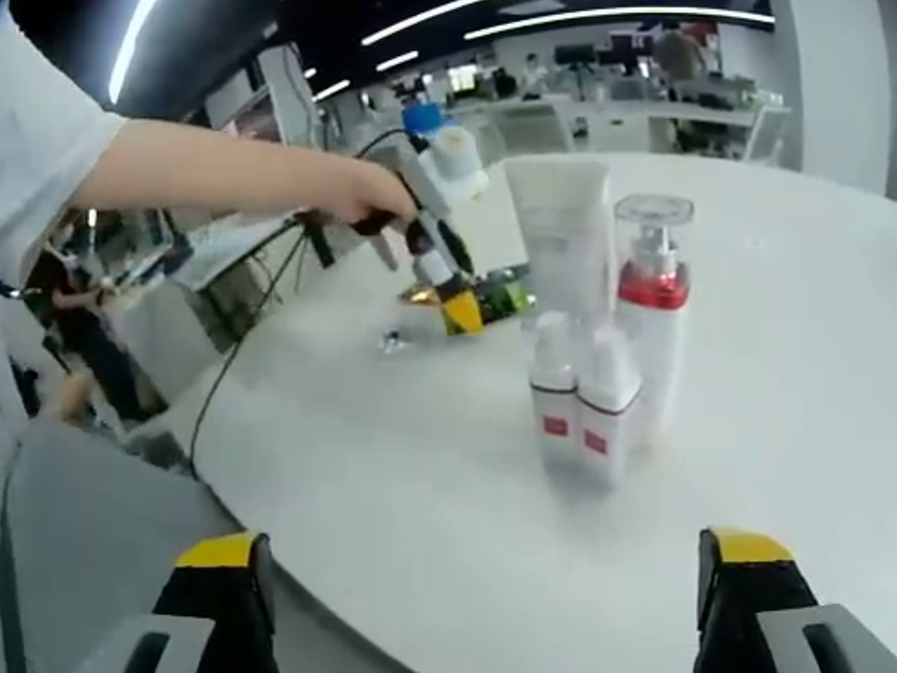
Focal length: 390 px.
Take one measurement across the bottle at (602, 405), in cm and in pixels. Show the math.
Actual size ≈ 3.1 cm
Endpoints: (578, 405), (637, 405)
Size in the image = 637 - 578 = 59 px
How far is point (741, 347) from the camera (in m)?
0.301
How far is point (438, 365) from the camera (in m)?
0.378
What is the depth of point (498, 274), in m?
0.492
